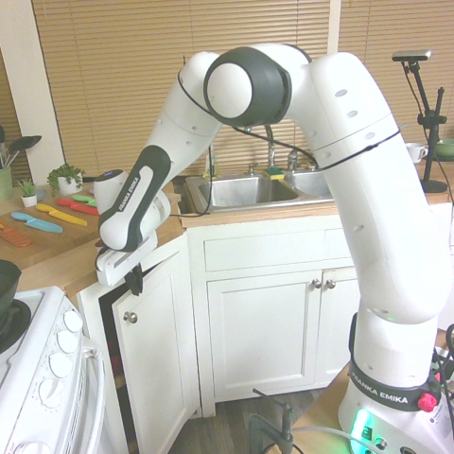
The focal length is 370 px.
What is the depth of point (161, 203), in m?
0.82
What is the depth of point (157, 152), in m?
0.65
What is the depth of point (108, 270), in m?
0.89
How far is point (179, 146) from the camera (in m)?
0.66
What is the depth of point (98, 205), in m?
0.85
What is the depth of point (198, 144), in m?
0.66
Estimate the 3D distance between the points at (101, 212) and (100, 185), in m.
0.07
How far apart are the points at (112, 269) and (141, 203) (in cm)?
25.9
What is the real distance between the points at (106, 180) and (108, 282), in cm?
24.7
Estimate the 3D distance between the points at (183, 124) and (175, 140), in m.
0.03
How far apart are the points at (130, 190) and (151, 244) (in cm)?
32.8
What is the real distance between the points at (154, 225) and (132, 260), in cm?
18.7
